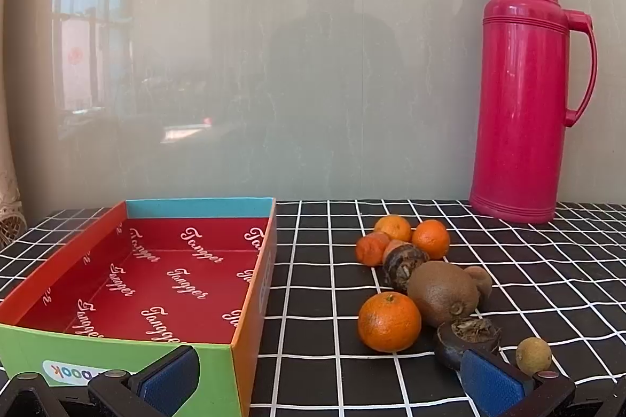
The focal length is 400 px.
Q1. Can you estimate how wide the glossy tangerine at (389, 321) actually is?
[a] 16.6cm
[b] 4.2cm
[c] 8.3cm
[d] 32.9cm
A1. b

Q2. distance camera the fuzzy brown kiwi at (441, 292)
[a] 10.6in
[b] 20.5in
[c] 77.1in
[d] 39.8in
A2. a

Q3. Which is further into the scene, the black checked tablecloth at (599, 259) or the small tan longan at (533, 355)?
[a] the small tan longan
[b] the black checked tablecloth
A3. b

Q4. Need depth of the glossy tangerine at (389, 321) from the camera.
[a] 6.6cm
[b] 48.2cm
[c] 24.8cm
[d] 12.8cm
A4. c

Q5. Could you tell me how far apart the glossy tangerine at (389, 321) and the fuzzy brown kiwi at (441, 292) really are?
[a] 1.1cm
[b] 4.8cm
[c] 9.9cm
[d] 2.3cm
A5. b

